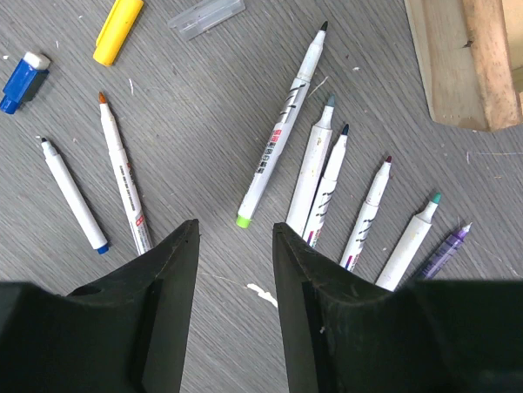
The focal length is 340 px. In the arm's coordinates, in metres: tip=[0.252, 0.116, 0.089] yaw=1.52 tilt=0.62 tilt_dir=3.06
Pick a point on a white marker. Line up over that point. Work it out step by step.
White marker: at (419, 226)
Spot straight below the gripper: (233, 184)
Error right in the image ≈ 0.125 m
Error up in the image ≈ -0.028 m
Image right, in the arm's axes = (cos(yaw), sin(yaw)) = (cos(1.52), sin(1.52)) = (0.051, 0.999)
Image up, in the arm's axes = (-sin(yaw), cos(yaw)) = (-0.999, 0.051)
Move = error right × image right + error up × image up = 0.125 × (0.051, 0.999) + (-0.028) × (-0.999, 0.051) = (0.034, 0.123) m
Target = tip + move = (0.252, 0.116) + (0.034, 0.123) = (0.286, 0.239) m
Distance to move = √(0.034² + 0.123²) = 0.128 m
Already lined up (within 0.02 m)? 0.128 ≥ 0.02, so no
